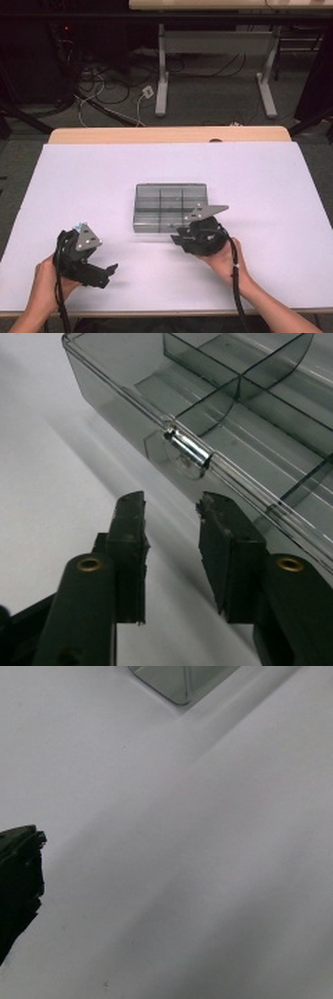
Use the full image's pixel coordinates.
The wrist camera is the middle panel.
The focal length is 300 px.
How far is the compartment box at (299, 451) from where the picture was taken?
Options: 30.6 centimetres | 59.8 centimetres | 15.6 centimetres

15.6 centimetres

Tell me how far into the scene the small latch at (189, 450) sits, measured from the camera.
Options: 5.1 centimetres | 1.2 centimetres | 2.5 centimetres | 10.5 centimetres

10.5 centimetres

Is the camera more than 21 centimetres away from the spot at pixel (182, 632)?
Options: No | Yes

No

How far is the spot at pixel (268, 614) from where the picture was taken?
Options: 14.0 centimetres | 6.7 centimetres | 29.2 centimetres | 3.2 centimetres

6.7 centimetres

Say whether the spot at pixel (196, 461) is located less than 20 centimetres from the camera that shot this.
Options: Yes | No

Yes

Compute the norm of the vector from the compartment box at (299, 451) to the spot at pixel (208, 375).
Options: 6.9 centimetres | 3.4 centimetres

6.9 centimetres

